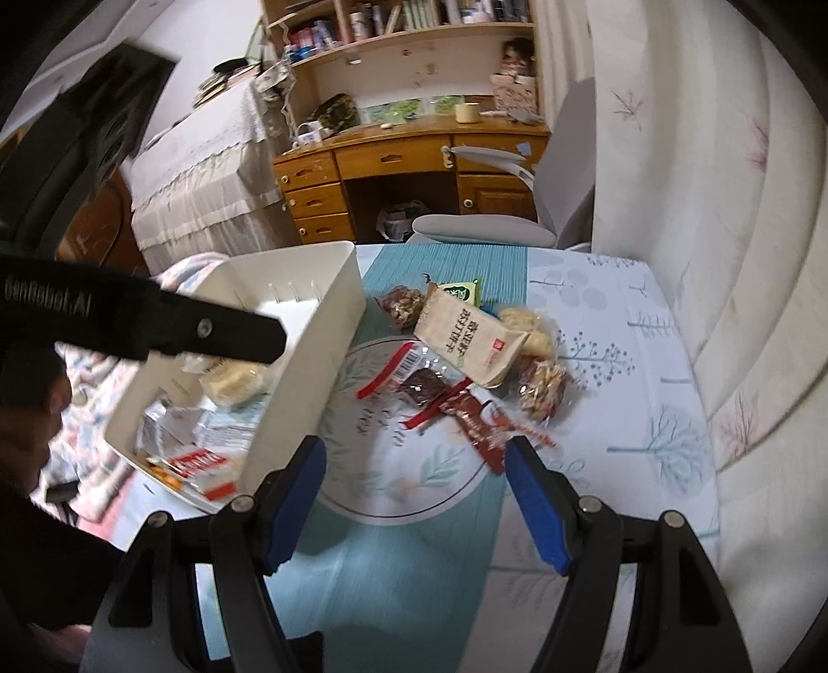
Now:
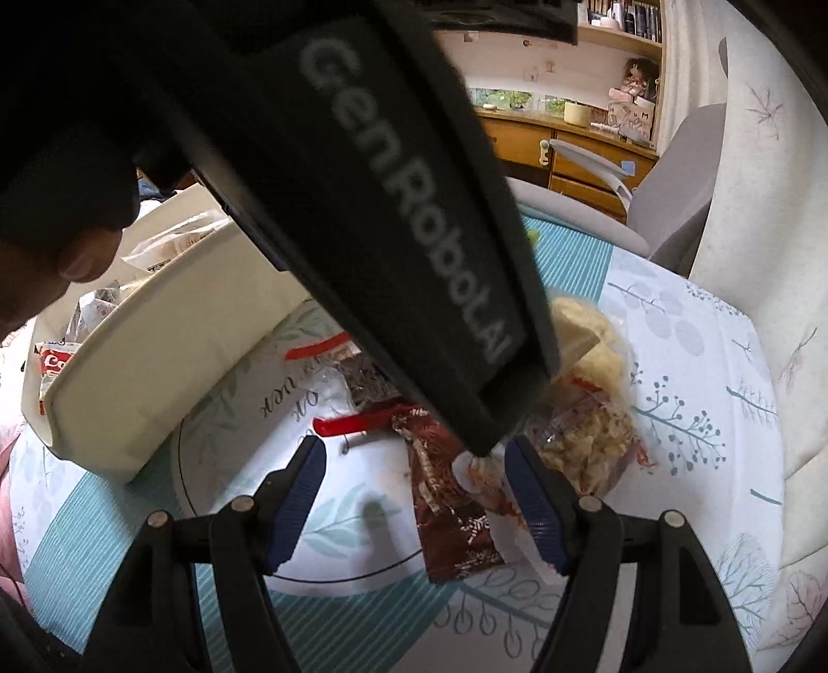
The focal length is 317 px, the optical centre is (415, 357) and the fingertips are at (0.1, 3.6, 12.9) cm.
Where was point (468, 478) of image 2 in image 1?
[491, 419]
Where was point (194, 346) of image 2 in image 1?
[304, 410]
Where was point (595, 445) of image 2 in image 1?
[544, 384]
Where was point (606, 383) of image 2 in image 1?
[540, 352]
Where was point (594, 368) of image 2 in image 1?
[532, 346]
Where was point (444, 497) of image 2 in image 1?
[484, 432]
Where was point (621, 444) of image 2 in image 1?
[557, 378]
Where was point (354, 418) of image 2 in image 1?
[422, 413]
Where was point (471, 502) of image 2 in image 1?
[496, 430]
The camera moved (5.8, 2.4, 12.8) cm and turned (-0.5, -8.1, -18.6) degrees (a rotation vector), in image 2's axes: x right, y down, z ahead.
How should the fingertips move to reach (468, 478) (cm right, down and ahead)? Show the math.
Match in image 1: (491, 419)
Lens distortion: small
Corrected for the turn = (491, 419) rotated by (0.5, 8.1, 18.6) degrees = (515, 448)
Shift in x = 515 − 468 = 47 px
Pixels from centre = 515 − 415 = 100 px
Depth = (focal length × move right − pixels from centre × move ahead) ÷ shift = (317 × 5.8 − 100 × 12.8) ÷ 47 = (1838.6 − 1280) ÷ 47 = 558.6 ÷ 47 = 11.9 cm
Right of the camera ≈ 2.1 cm
Down from the camera ≈ 4.8 cm
Offset = (right, down, depth) − fingertips = (2.1, 4.8, 11.9) − (0.1, 3.6, 12.9) = (2.0, 1.2, -1.0) cm
Between the fingers? yes
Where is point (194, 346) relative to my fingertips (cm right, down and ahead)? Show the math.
Match in image 1: (304, 410)
Lens distortion: too large to triangulate
Estimated depth ≈ 15.0 cm
Right of the camera ≈ -12.7 cm
Down from the camera ≈ -0.6 cm
Offset = (right, down, depth) − fingertips = (-12.7, -0.6, 15.0) − (0.1, 3.6, 12.9) = (-12.8, -4.2, 2.1) cm
Between the fingers? no
